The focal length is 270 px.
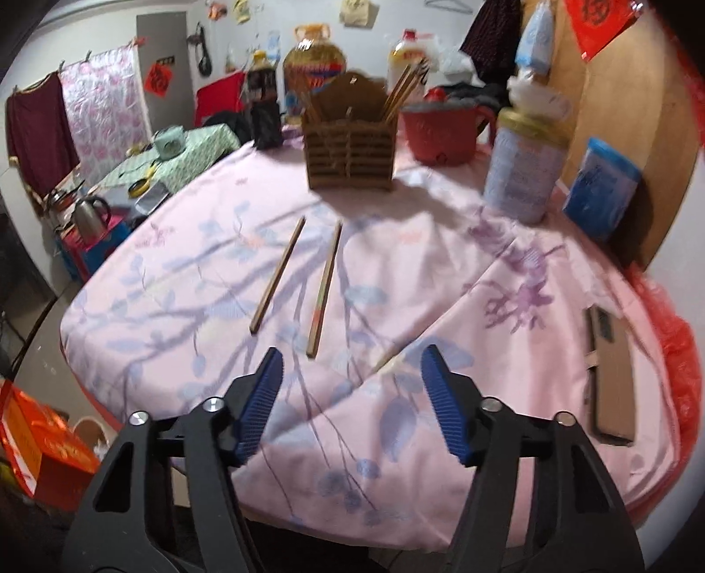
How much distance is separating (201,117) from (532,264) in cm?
318.6

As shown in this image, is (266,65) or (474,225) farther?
(266,65)

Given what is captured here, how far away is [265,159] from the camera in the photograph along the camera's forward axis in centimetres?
56.1

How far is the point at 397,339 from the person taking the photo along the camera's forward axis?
24.1 cm

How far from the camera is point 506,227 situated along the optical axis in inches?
14.79

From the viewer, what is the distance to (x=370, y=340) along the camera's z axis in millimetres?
241

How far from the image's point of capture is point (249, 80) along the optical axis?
480mm

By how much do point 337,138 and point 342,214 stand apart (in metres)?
0.12

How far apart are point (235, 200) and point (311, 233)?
18.1cm

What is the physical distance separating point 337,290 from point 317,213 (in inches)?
6.13

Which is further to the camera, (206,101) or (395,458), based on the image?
(206,101)

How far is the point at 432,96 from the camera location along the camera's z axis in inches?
17.62

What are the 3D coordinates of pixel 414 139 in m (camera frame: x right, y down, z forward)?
(0.127, -0.293, 0.494)

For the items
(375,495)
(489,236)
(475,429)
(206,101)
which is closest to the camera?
(475,429)

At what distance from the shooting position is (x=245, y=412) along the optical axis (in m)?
0.07

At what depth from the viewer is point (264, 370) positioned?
0.09 meters

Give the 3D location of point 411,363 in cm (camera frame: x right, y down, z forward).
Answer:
(5.0, 7.0, 22.3)

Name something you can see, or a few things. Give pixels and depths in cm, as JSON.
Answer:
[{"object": "holder", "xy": [350, 152], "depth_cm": 39.0}]
